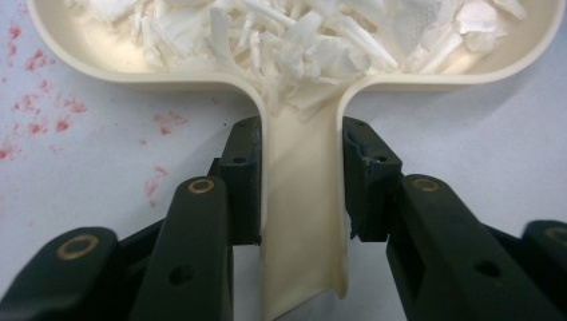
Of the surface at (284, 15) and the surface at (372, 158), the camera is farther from the surface at (284, 15).
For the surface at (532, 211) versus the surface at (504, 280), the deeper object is the surface at (532, 211).
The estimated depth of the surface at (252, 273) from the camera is 4.1 in.
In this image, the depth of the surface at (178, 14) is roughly 4.0 in.
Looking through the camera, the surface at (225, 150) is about 3.1 in away.
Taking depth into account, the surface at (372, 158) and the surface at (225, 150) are 1.5 in apart.
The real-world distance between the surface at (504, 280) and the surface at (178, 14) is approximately 4.6 in.
